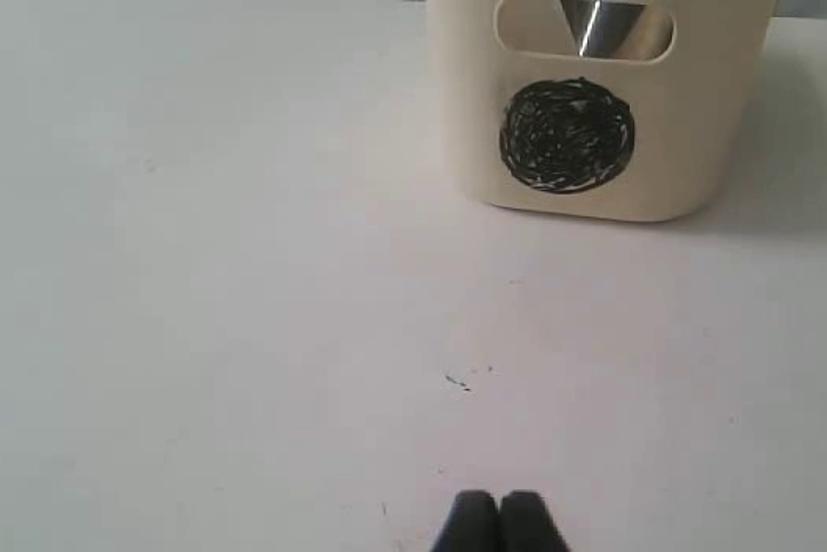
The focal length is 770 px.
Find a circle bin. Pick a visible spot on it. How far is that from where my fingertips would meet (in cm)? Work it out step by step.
Where the fingertips would meet: at (498, 547), depth ≈ 12.0 cm
Circle bin: at (592, 108), depth ≈ 36.7 cm
Forward = object depth − fingertip depth = 36.7 − 12.0 = 24.7 cm
Right of the fingertips ≈ 4.8 cm
Down from the fingertips ≈ -14.2 cm
Total distance = √(forward² + right² + down²) = √(24.7² + 4.8² + (-14.2)²) = 28.9 cm
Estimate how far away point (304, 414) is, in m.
0.317
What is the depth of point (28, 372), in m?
0.334
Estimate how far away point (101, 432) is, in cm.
30.9
